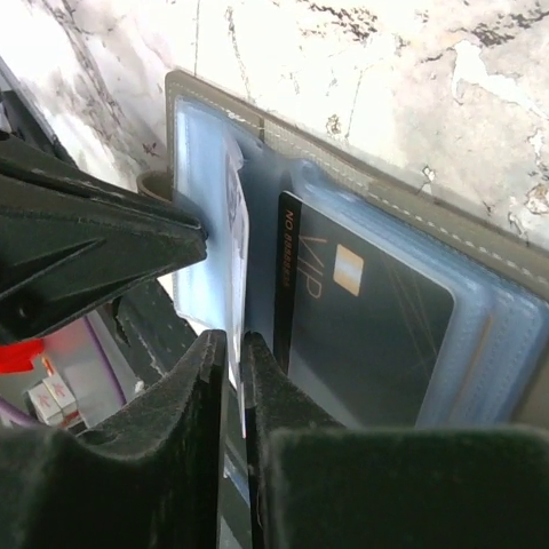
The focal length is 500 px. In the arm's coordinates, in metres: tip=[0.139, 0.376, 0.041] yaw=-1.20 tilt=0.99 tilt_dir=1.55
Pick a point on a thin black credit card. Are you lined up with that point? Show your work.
Thin black credit card: pixel (361, 317)
Going straight down, the gripper lands at: (281, 319)
Offset right in the image ≈ 0.032 m
Offset up in the image ≈ 0.019 m
Image right, in the arm's axes = (cos(yaw), sin(yaw)) = (cos(-1.20), sin(-1.20)) = (0.362, -0.932)
Image up, in the arm's axes = (-sin(yaw), cos(yaw)) = (0.932, 0.362)
Move = offset right × image right + offset up × image up = 0.032 × (0.362, -0.932) + 0.019 × (0.932, 0.362) = (0.029, -0.023) m
Target = tip + move = (0.139, 0.376) + (0.029, -0.023) = (0.168, 0.353) m
Length of the move = √(0.029² + (-0.023)²) = 0.037 m
Lined up (within 0.02 m)? 0.037 ≥ 0.02, so no
